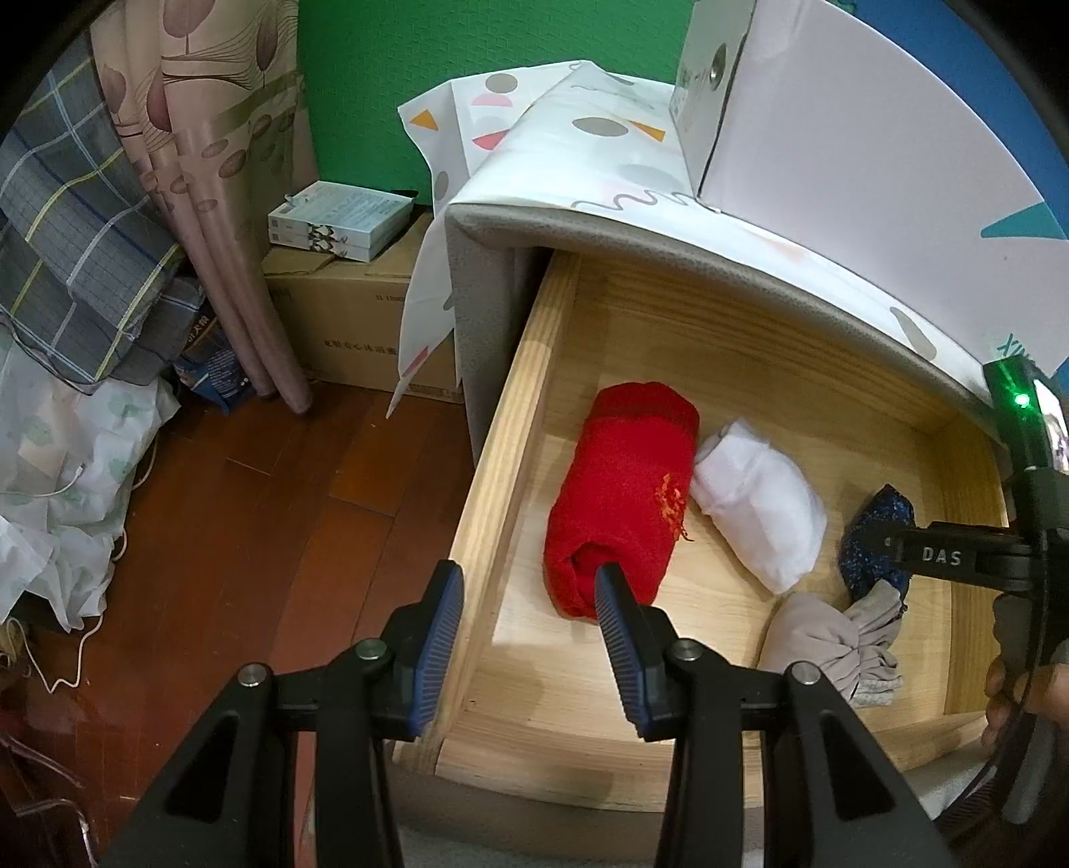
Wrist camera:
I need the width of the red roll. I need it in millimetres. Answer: I'd put it at 60 millimetres.
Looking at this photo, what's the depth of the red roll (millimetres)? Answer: Approximately 171 millimetres.
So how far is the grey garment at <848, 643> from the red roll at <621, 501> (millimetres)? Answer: Straight line: 151 millimetres.
